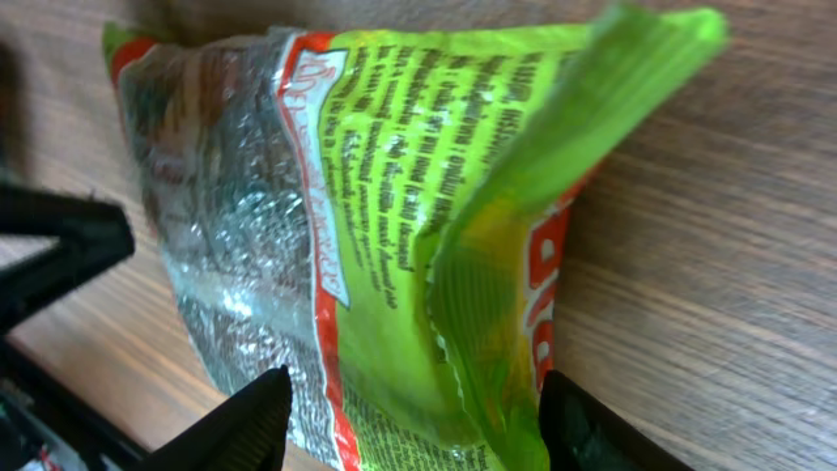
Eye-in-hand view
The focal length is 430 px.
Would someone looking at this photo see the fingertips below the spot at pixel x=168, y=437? No.
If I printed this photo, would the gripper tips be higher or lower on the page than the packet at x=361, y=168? In the photo, the gripper tips appear lower than the packet at x=361, y=168.
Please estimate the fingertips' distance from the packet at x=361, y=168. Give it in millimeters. The fingertips are 52 millimeters from the packet at x=361, y=168.
